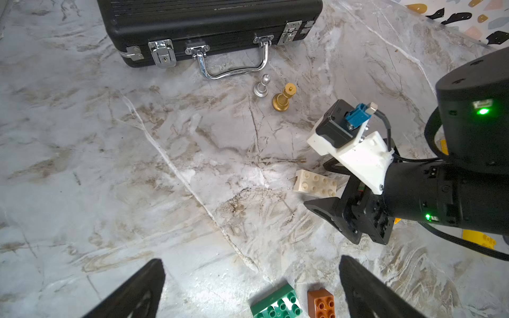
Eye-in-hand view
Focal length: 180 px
How should I move — left/right, up/down — so the gripper aims at the briefcase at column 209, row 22?
Approximately 2.1 inches to the left and 5.4 inches up.
